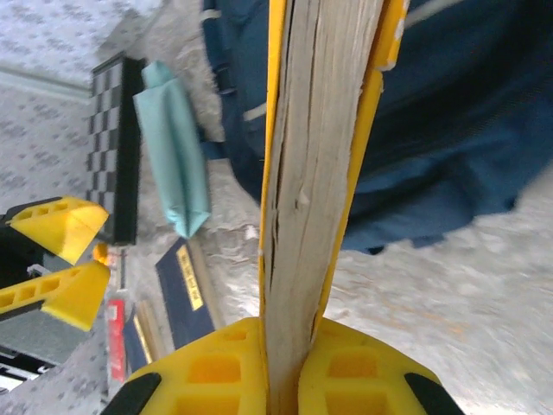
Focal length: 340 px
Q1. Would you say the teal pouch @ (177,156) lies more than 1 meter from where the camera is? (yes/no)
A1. No.

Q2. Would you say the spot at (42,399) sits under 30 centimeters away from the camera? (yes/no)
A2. No.

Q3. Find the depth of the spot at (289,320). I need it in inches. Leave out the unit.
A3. 2.6

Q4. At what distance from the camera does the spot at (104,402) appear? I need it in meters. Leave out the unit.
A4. 0.751

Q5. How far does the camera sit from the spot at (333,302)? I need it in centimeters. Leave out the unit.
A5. 32.8

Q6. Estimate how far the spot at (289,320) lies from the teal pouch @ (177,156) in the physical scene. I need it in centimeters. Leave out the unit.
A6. 44.1

